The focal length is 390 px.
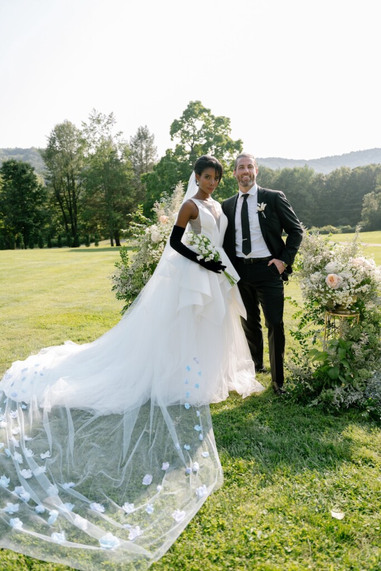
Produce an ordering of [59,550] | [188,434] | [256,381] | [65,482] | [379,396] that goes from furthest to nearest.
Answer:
[256,381] → [379,396] → [188,434] → [65,482] → [59,550]

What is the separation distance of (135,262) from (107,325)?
2.81 meters

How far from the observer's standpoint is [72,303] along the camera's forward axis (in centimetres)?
1069

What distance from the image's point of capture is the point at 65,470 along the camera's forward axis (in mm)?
3223

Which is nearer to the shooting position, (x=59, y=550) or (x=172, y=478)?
(x=59, y=550)

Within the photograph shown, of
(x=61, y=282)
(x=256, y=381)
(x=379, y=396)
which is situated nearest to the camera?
(x=379, y=396)

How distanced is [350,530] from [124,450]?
1.85 m

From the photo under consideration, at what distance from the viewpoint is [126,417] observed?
3.81m

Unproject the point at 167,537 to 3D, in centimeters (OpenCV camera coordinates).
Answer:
(-16, 168, 262)

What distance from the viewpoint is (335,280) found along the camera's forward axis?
4383mm

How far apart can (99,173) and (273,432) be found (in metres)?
39.4

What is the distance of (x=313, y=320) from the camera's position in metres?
5.19

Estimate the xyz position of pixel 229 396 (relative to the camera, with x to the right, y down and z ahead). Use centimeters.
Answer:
(48, 137, 483)

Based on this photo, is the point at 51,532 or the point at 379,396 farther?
the point at 379,396

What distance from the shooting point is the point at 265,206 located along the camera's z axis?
4688 millimetres

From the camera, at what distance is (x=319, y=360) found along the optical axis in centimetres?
462

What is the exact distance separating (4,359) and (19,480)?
360 cm

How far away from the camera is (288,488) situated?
314 cm

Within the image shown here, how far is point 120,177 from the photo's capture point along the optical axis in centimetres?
4019

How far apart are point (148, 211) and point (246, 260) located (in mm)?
28287

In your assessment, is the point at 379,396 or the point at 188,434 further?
the point at 379,396

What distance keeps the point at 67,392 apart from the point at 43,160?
44.2 meters

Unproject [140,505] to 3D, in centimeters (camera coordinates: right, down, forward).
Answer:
(-37, 163, 290)
